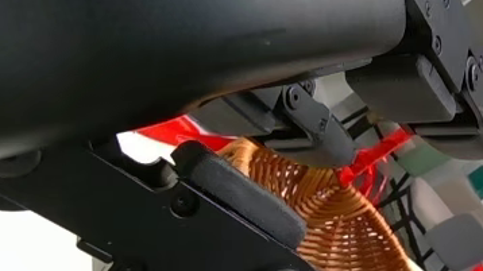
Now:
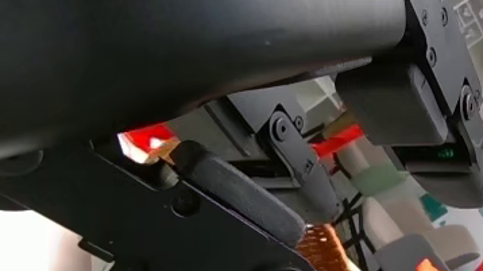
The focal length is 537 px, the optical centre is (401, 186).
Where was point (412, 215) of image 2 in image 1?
[460, 193]
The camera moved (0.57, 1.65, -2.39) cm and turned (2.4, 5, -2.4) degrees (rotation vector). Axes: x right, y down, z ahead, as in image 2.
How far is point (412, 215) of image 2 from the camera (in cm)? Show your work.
Same point in image 1: (460, 193)
Lens distortion: small
Corrected for the turn = (460, 193) rotated by (-2.4, -5, 2.4) degrees = (412, 217)
Disparity in y = 217 - 215 = 2 px, too small to triangulate
Depth: about 346.8 cm
